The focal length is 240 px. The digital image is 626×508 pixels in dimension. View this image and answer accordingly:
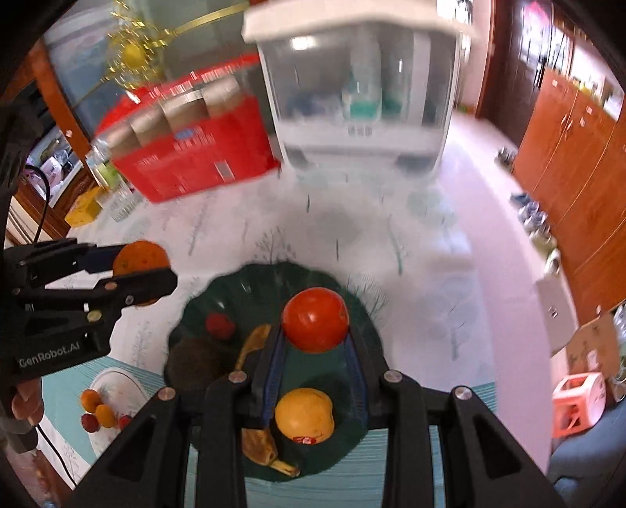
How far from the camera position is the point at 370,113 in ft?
0.852

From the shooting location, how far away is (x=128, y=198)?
411mm

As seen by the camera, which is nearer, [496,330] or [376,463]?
[376,463]

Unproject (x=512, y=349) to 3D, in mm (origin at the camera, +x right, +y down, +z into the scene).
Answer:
(247, 100, 207)

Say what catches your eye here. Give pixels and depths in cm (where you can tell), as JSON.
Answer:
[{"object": "dark brown fruit", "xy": [196, 360], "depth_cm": 19.6}, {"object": "white plate", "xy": [117, 383]}, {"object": "yellow fruit", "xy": [304, 414], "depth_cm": 17.0}, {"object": "tomato", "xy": [315, 319], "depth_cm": 10.9}, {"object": "mandarin", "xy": [141, 254], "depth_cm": 12.3}, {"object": "banana", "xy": [254, 344]}]

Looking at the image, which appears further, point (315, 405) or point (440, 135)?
point (440, 135)

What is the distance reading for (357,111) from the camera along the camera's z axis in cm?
26.3

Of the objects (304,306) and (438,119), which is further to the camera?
(438,119)

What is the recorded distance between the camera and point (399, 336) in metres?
0.242

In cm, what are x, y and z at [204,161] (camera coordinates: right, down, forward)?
(-18.1, -17.9, 33.9)

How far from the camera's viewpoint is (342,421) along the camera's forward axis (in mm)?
188

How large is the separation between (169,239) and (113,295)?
31.9 cm

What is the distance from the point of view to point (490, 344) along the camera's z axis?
0.713ft

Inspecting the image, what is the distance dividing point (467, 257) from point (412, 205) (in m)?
0.113

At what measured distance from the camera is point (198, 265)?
12.59 inches

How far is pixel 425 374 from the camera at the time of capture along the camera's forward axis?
0.217 m

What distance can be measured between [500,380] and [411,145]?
1.055ft

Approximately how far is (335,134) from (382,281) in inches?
7.92
